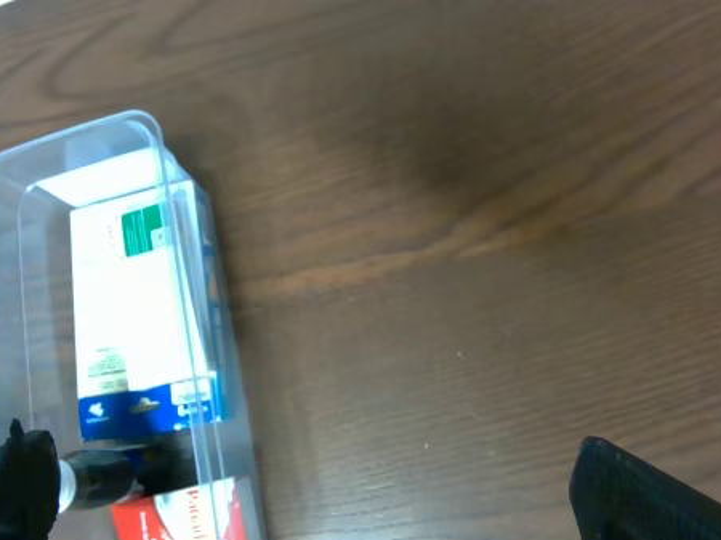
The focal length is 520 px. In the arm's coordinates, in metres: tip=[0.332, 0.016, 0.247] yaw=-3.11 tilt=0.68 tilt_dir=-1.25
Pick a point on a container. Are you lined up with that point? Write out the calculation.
Container: at (111, 151)
Going straight down, the gripper lands at: (403, 423)
Error right in the image ≈ -0.179 m
Error up in the image ≈ 0.172 m
Image right, in the arm's axes = (cos(yaw), sin(yaw)) = (cos(-3.11), sin(-3.11)) = (-1.000, -0.032)
Image up, in the arm's axes = (-sin(yaw), cos(yaw)) = (0.032, -1.000)
Move = error right × image right + error up × image up = -0.179 × (-1.000, -0.032) + 0.172 × (0.032, -1.000) = (0.185, -0.166) m
Target = tip + move = (0.332, 0.016) + (0.185, -0.166) = (0.517, -0.150) m
Length of the move = √(0.185² + (-0.166)²) = 0.249 m
Lined up (within 0.02 m)? 0.249 ≥ 0.02, so no
